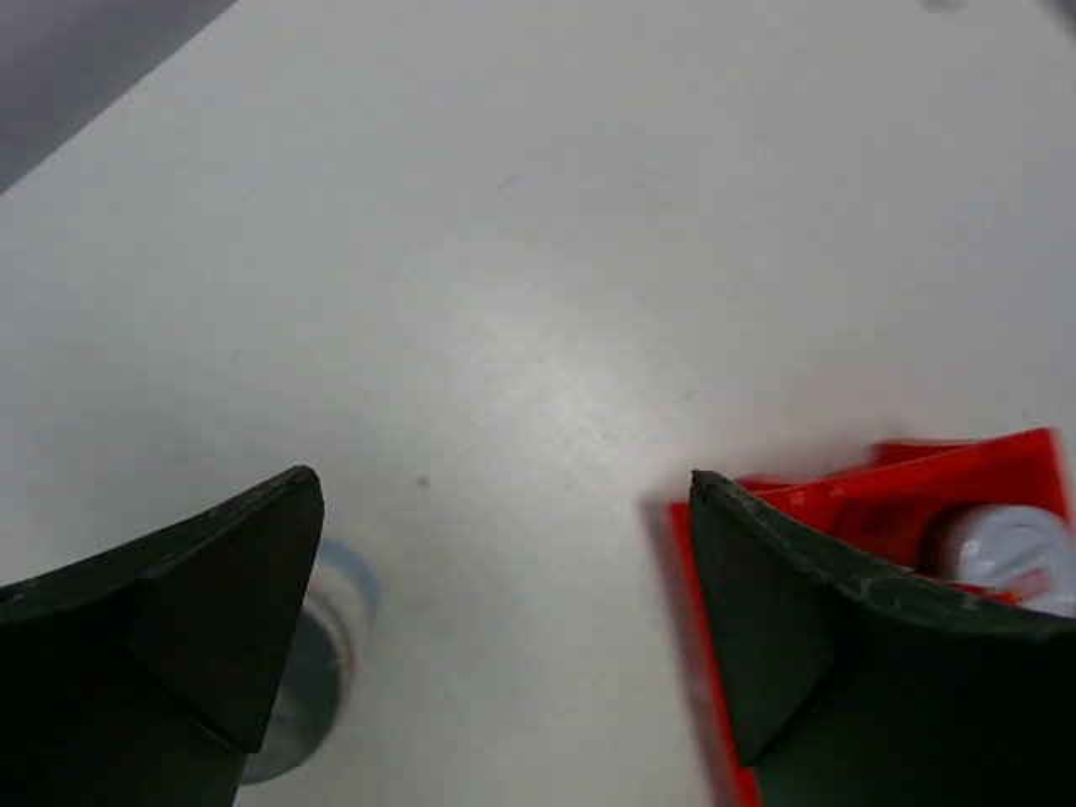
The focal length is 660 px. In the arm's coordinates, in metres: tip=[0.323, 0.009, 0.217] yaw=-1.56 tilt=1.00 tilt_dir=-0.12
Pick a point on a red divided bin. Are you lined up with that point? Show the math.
Red divided bin: at (1014, 478)
Going straight down, the gripper lands at: (442, 479)
Offset right in the picture ≈ 0.263 m
Offset up in the picture ≈ 0.002 m
Picture right, in the arm's axes = (cos(yaw), sin(yaw)) = (cos(-1.56), sin(-1.56)) = (0.011, -1.000)
Picture up, in the arm's axes = (-sin(yaw), cos(yaw)) = (1.000, 0.011)
Move = offset right × picture right + offset up × picture up = 0.263 × (0.011, -1.000) + 0.002 × (1.000, 0.011) = (0.005, -0.263) m
Goal = tip + move = (0.323, 0.009) + (0.005, -0.263) = (0.328, -0.254) m
Length of the move = √(0.005² + (-0.263)²) = 0.263 m
Lined up (within 0.02 m)? 0.263 ≥ 0.02, so no
